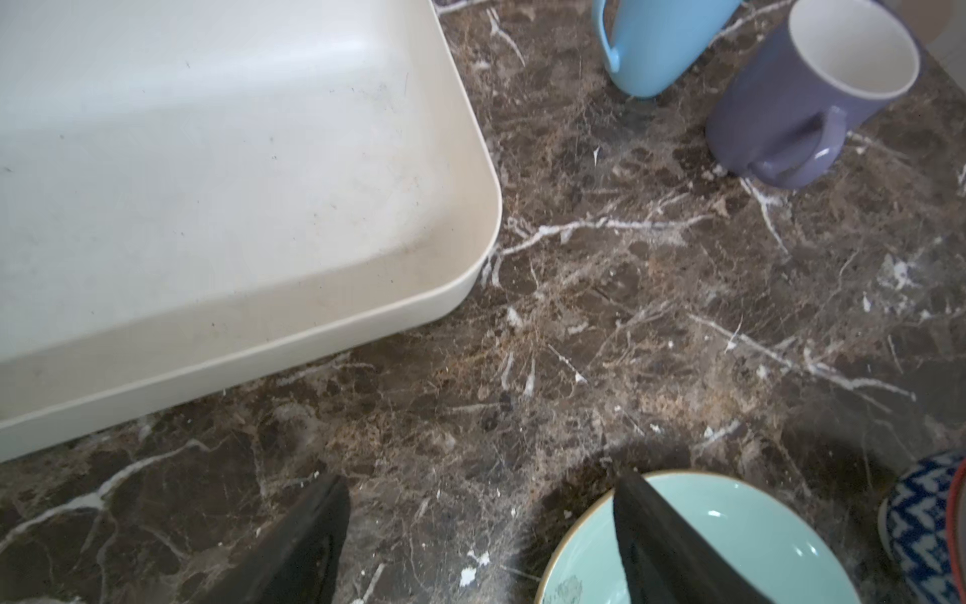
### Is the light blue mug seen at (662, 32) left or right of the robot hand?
right

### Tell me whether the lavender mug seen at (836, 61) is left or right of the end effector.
right

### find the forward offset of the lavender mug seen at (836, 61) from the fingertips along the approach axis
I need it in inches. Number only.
9.2

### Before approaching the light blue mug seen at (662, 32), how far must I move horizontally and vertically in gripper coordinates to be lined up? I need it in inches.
right by 5.4, then up by 5.5

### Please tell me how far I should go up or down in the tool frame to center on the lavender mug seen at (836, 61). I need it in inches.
up by 4.9

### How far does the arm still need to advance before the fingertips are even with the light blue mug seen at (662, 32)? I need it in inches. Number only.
9.4

